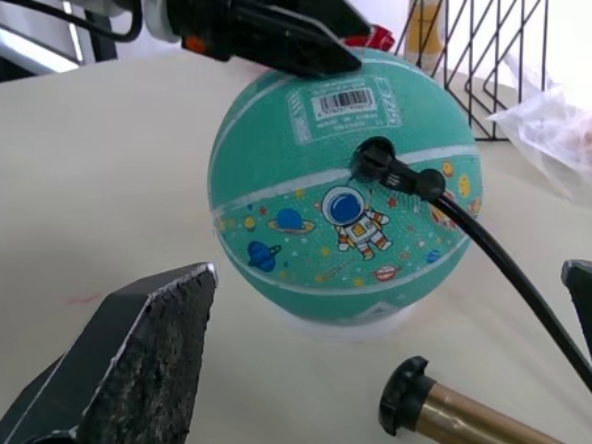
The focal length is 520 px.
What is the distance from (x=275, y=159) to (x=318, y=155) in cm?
2.2

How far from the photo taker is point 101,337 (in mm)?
70

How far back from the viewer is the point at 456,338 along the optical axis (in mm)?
326

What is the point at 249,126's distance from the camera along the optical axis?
0.899ft

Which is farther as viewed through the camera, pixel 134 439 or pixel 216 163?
pixel 216 163

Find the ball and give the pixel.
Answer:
[342, 193]

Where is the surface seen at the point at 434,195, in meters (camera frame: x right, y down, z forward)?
(0.064, -0.012, 0.234)

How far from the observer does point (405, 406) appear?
0.842ft

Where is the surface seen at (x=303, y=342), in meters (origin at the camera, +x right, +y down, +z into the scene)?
(0.005, 0.078, 0.330)

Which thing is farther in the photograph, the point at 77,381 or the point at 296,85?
the point at 296,85

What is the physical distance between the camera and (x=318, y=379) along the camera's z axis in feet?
1.003

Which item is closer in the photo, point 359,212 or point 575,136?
point 359,212

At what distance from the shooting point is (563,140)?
0.534 metres

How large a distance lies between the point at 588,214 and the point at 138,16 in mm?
400

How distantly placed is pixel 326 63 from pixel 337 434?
0.637ft

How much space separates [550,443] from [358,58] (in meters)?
0.216

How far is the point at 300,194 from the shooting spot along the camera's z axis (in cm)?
25.8

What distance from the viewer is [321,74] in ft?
0.863

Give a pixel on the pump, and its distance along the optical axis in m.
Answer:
[524,440], 0.238 m
